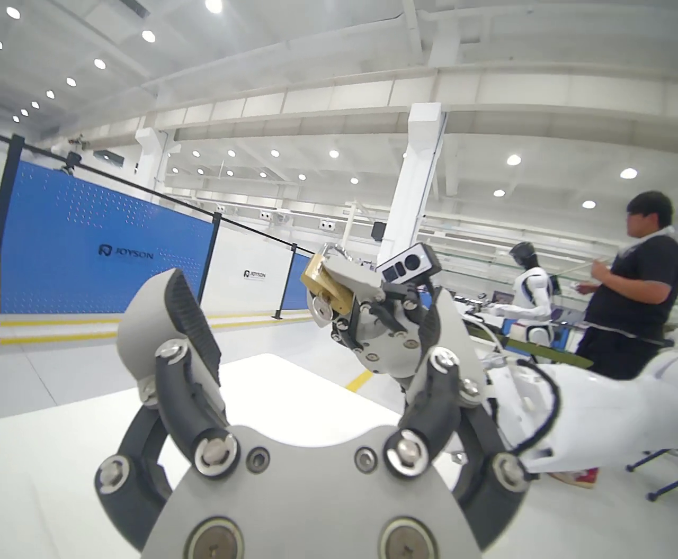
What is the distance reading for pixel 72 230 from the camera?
1551mm

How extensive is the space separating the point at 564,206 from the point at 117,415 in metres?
10.672

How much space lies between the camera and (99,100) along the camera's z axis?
10165mm

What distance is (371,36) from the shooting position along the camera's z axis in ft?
20.464

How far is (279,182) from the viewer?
952.9 cm

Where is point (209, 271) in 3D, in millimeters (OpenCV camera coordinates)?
(-1143, -114, 2590)

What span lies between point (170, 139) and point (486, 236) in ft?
41.930

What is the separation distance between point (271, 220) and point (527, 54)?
333.19 inches

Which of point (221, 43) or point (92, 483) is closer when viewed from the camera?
point (92, 483)

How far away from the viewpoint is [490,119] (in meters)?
6.209

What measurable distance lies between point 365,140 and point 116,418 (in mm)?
8931

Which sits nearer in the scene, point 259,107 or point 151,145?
point 259,107

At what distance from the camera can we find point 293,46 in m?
6.989

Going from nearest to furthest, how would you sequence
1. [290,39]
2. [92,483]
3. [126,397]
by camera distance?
[92,483]
[126,397]
[290,39]

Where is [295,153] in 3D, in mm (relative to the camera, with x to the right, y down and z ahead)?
(-942, -4793, 9309)

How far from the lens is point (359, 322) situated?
215 millimetres

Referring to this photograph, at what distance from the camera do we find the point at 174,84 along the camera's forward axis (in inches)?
374.91
